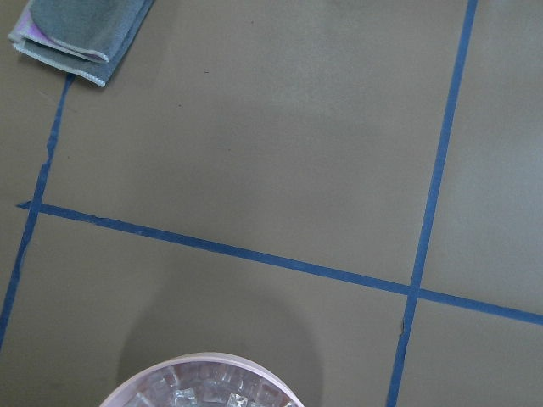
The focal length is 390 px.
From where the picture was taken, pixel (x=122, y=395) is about 32 cm away.
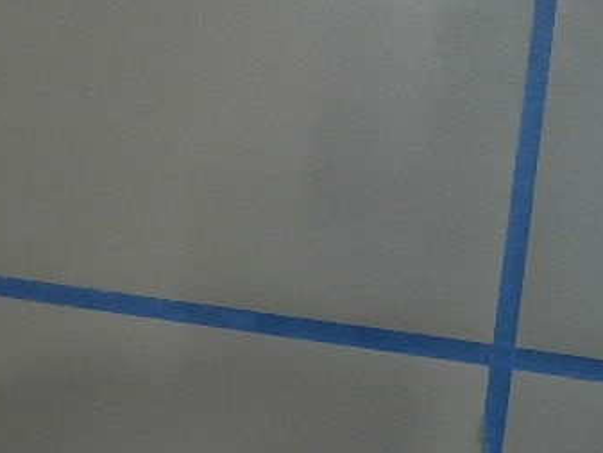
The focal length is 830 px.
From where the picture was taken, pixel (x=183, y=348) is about 39 cm away.
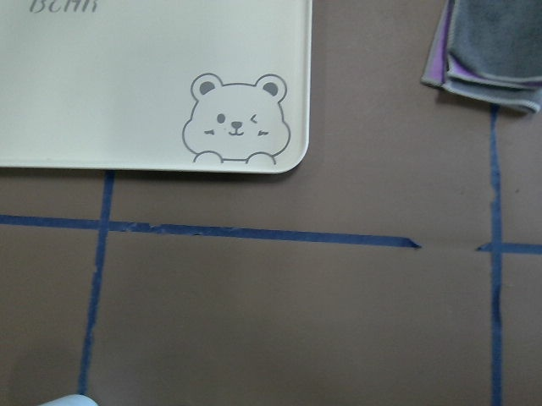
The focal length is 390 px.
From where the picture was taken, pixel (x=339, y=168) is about 40 cm away.
